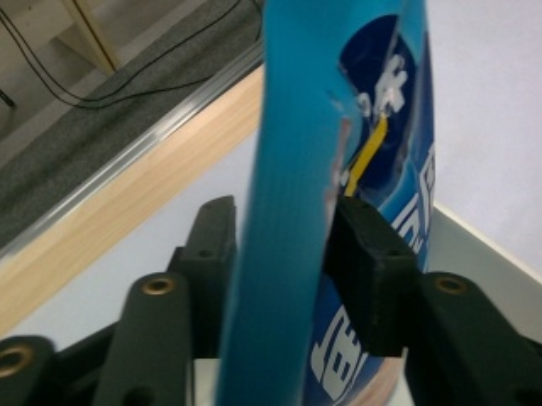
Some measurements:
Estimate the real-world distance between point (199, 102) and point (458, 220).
about 1170mm
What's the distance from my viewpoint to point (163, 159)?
about 384mm
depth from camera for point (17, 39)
about 1088mm
